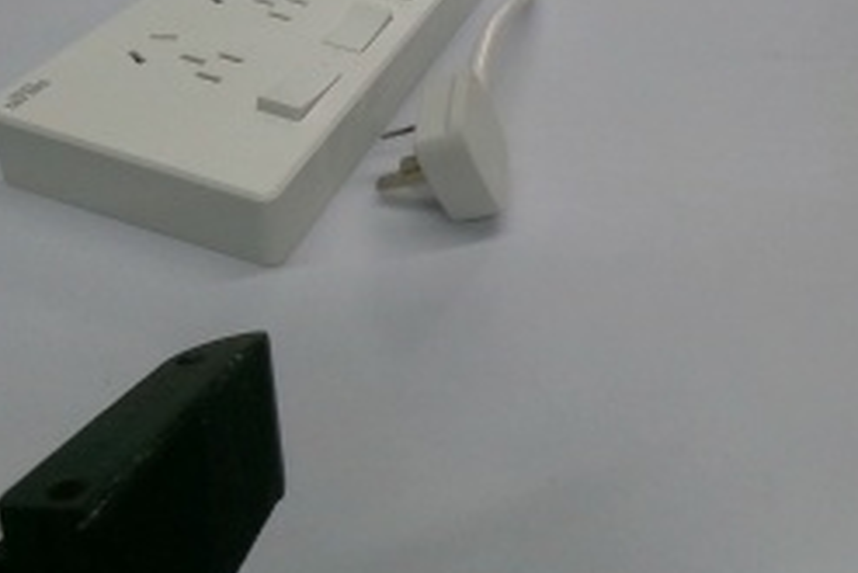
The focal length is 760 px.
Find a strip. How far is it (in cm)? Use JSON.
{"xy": [248, 67], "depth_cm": 23.2}
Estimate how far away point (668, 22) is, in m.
0.35
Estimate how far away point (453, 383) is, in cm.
19.5
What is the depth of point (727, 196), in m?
0.27
